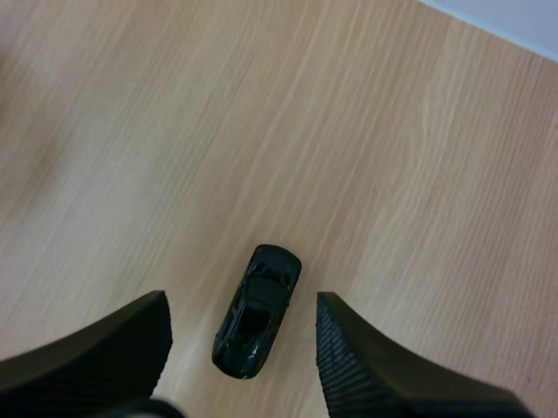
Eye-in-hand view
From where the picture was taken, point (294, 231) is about 193 mm away.
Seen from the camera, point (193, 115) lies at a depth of 197 mm.
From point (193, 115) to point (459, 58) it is 171 mm.
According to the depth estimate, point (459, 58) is 213 mm from the camera.
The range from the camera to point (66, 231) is 185 mm.
